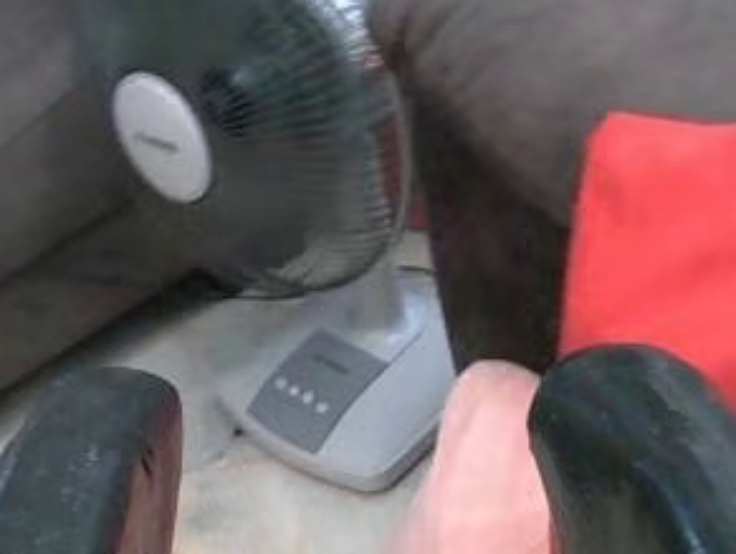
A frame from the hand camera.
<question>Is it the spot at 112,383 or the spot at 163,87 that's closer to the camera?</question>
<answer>the spot at 112,383</answer>
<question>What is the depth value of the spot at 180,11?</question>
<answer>70.9 centimetres</answer>
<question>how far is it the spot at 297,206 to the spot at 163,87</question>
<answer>12.5 centimetres</answer>
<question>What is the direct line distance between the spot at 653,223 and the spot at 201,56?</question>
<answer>37.5 centimetres</answer>
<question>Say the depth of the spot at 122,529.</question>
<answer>6.9 centimetres</answer>
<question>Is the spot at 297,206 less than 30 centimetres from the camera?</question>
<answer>nope</answer>
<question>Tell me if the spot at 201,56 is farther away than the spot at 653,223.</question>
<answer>yep</answer>
